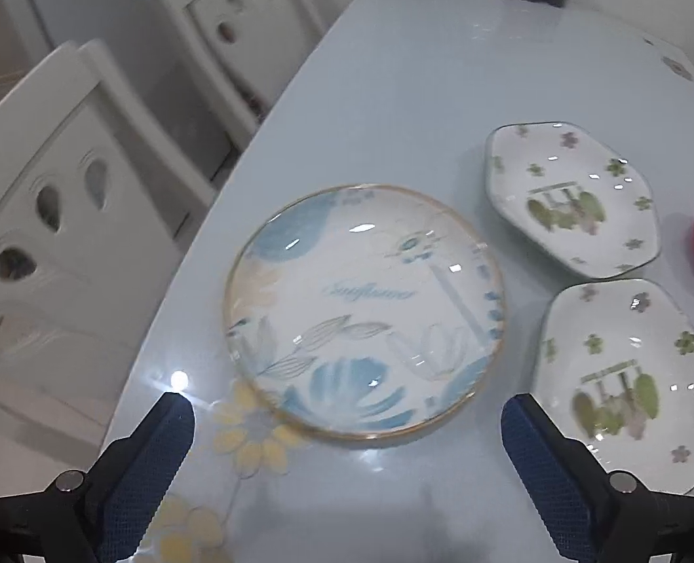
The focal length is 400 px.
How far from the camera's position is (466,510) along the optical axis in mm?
230

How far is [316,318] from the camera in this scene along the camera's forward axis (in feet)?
0.962

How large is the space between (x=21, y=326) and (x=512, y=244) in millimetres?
462

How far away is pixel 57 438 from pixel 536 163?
1.832 ft

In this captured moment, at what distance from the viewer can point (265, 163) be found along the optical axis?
386mm

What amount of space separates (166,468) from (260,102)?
59.3 cm

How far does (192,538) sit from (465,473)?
7.67 inches

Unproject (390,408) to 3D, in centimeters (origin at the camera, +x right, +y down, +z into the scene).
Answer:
(2.9, 8.3, 25.4)

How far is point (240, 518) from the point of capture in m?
0.232

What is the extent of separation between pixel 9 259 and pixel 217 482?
273 mm

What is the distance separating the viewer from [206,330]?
0.301 meters

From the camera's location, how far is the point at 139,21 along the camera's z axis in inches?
29.03

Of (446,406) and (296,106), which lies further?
(296,106)

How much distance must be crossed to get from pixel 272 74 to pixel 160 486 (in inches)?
25.41

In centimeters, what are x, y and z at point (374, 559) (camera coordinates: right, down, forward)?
(1.8, 18.1, 21.7)

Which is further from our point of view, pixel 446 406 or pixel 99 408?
pixel 99 408

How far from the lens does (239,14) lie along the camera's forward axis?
50.2 cm

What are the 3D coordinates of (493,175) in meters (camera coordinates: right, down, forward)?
(0.128, -0.093, 0.326)

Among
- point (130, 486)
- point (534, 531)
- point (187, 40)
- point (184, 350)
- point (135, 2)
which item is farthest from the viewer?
point (135, 2)

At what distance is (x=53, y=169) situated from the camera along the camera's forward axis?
11.35 inches

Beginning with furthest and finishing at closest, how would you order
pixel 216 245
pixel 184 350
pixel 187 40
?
pixel 187 40, pixel 216 245, pixel 184 350

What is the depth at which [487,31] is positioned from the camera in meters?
0.538

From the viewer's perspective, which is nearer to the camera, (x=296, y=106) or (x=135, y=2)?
(x=296, y=106)
